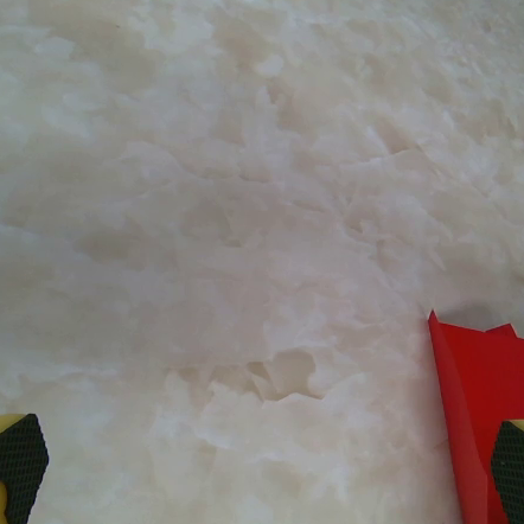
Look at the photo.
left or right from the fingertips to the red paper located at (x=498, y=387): right
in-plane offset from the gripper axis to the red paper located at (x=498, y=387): right: 5 inches, down: 4 inches
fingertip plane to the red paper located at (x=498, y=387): 6 inches
